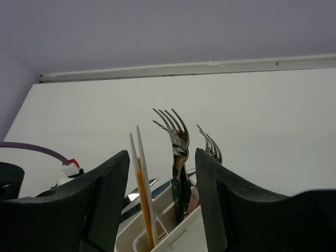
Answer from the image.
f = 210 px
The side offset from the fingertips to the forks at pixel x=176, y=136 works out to 1.3 centimetres right.
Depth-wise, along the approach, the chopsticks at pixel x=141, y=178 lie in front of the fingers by 1.5 centimetres.
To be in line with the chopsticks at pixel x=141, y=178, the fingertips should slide 2.3 centimetres left.
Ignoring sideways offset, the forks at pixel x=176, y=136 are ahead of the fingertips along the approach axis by 5.0 centimetres.
